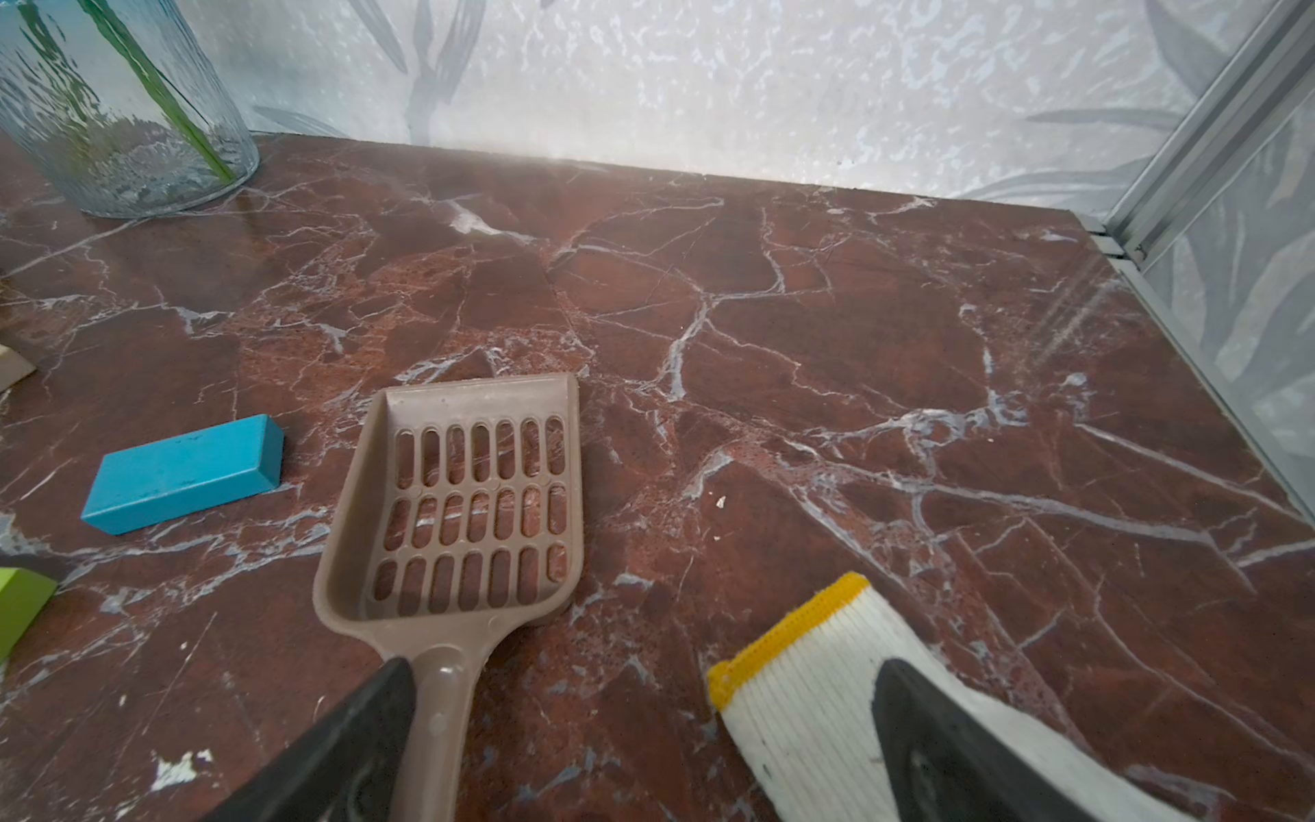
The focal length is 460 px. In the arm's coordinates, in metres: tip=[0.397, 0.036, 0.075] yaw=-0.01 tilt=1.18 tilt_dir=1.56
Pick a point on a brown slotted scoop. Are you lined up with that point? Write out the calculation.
Brown slotted scoop: pixel (454, 552)
Going straight down, the gripper lands at: (643, 736)
Error right in the image ≈ -0.075 m
Error up in the image ≈ 0.054 m
Image right, in the arm's axes = (cos(yaw), sin(yaw)) = (cos(-0.01), sin(-0.01)) = (1.000, -0.010)
Image up, in the arm's axes = (-sin(yaw), cos(yaw)) = (0.010, 1.000)
Move = error right × image right + error up × image up = -0.075 × (1.000, -0.010) + 0.054 × (0.010, 1.000) = (-0.074, 0.055) m
Goal = tip + move = (0.397, 0.036) + (-0.074, 0.055) = (0.323, 0.091) m
Distance to move = √((-0.074)² + 0.055²) = 0.092 m
Lined up (within 0.02 m)? 0.092 ≥ 0.02, so no
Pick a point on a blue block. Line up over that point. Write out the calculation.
Blue block: pixel (171, 477)
Going straight down, the gripper lands at: (643, 736)
Error right in the image ≈ -0.190 m
Error up in the image ≈ 0.076 m
Image right, in the arm's axes = (cos(yaw), sin(yaw)) = (cos(-0.01), sin(-0.01)) = (1.000, -0.010)
Image up, in the arm's axes = (-sin(yaw), cos(yaw)) = (0.010, 1.000)
Move = error right × image right + error up × image up = -0.190 × (1.000, -0.010) + 0.076 × (0.010, 1.000) = (-0.189, 0.078) m
Goal = tip + move = (0.397, 0.036) + (-0.189, 0.078) = (0.208, 0.114) m
Distance to move = √((-0.189)² + 0.078²) = 0.204 m
Lined up before the move (within 0.02 m)? 0.204 ≥ 0.02, so no
